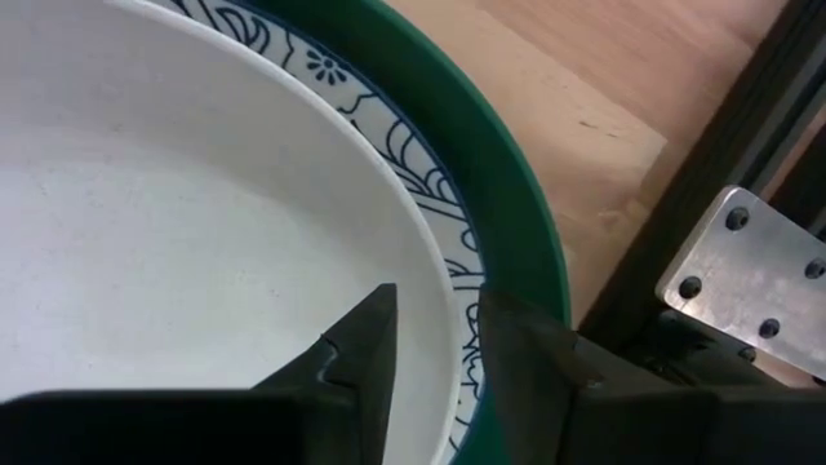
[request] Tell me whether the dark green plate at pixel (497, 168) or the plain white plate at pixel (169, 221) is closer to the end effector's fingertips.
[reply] dark green plate
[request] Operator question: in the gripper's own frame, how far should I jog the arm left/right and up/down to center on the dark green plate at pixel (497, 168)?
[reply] right 0.6 inches, up 1.1 inches
